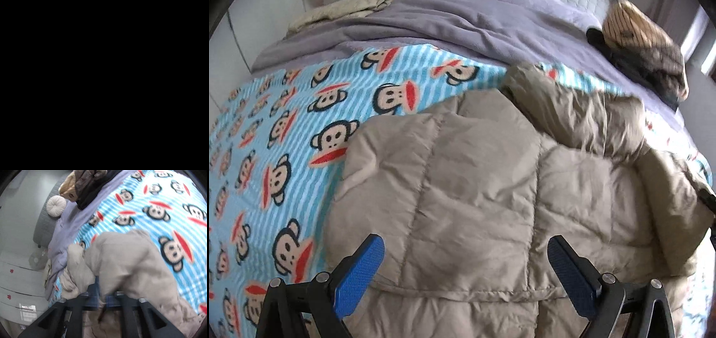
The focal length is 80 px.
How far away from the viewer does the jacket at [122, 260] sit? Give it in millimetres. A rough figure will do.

109 mm

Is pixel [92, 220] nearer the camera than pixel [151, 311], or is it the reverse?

Pixel [151, 311]

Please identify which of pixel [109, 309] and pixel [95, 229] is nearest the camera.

Pixel [109, 309]

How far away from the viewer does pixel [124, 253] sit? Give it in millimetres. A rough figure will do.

111 mm

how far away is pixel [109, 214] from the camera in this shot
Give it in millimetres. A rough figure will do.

250 mm

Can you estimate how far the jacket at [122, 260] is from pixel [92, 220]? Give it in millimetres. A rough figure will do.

246 mm

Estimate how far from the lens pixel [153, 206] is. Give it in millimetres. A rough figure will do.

142 mm

